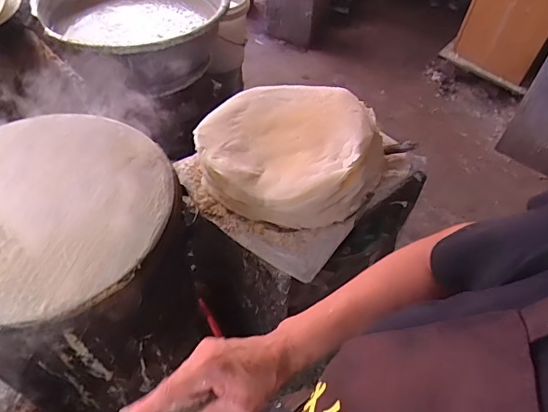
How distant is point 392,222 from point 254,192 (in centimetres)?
45.0

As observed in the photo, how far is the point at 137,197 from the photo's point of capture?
2.065 feet

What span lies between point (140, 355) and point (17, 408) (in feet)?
1.56

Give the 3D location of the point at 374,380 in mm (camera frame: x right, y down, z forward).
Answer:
(65, 112, 285)

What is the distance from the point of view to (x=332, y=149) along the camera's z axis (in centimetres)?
86.1

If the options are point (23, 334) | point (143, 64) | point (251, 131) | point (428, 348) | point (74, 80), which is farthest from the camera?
point (143, 64)

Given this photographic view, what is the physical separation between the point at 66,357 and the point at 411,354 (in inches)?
19.95

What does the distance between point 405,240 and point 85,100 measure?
4.158 feet

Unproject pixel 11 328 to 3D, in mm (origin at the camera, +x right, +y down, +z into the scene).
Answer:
(-310, 144, 519)

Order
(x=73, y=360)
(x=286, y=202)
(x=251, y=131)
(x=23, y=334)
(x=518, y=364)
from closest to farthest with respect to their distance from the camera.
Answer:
(x=518, y=364) → (x=23, y=334) → (x=73, y=360) → (x=286, y=202) → (x=251, y=131)

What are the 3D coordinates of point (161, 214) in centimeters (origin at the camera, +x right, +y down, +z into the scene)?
(-16.1, 1.2, 63.1)

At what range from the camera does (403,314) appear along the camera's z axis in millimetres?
348

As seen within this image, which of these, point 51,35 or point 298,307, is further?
point 51,35

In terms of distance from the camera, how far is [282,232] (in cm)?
87.1

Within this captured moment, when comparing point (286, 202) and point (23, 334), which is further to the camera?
point (286, 202)

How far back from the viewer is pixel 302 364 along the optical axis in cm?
38.5

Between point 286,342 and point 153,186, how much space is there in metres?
0.35

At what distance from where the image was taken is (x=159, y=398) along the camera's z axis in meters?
0.36

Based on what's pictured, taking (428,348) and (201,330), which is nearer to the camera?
(428,348)

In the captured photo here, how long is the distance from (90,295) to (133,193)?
0.16m

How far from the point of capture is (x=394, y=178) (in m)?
0.95

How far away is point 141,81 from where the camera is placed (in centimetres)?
128.4

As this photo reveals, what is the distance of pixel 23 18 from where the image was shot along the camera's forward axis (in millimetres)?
1009
